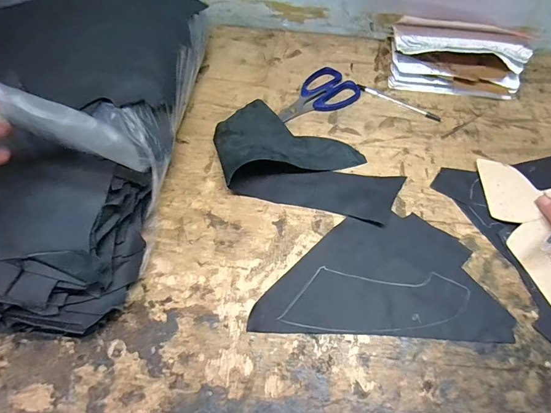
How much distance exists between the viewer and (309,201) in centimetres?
43.4

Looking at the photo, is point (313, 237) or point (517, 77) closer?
point (313, 237)

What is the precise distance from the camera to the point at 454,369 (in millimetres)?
325

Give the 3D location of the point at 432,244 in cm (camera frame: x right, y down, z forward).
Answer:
(18.6, 4.5, 39.1)

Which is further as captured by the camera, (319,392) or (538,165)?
(538,165)

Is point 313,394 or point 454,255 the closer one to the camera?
point 313,394

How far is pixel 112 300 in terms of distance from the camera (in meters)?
0.354

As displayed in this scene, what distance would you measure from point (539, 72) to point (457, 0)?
0.181 m

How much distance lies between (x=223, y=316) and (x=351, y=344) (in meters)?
0.135

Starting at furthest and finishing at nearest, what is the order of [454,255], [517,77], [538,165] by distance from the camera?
[517,77] → [538,165] → [454,255]

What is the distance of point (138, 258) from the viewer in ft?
1.281

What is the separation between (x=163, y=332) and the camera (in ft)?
1.191

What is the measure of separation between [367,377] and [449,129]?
14.02 inches

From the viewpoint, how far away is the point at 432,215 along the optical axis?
1.357 feet

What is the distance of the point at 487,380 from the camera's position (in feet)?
1.047

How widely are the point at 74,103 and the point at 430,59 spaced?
48.0cm

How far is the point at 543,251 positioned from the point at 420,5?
0.433m

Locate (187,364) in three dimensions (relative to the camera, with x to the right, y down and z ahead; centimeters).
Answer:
(-8.3, 15.3, 34.6)

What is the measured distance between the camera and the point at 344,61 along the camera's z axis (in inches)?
22.35

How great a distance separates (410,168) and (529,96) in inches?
9.96

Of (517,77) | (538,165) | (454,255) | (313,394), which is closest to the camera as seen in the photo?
(313,394)

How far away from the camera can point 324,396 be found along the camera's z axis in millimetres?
324

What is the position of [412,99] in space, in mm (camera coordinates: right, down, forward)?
(212, -165, 513)
